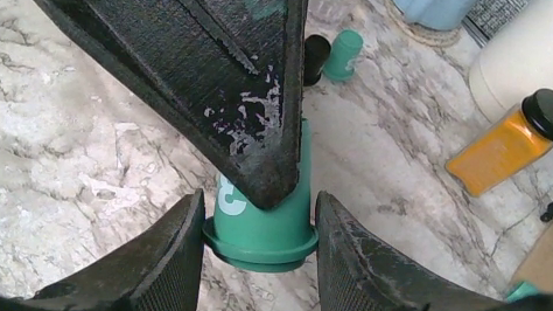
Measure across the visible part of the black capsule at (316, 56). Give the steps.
True size ≈ 4.3 cm
Edge pixels: (315, 83), (318, 35)
Size in pixels = √((318 - 315)² + (83 - 35)²) = 48 px
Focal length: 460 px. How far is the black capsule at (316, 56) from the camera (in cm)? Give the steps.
Distance = focal length · true size / size in pixels = 460 · 4.3 / 48 = 41.2 cm
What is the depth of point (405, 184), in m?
0.408
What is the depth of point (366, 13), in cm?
52.1
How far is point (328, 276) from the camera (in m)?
0.107
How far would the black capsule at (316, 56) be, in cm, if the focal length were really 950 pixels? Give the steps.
Distance = focal length · true size / size in pixels = 950 · 4.3 / 48 = 85.1 cm
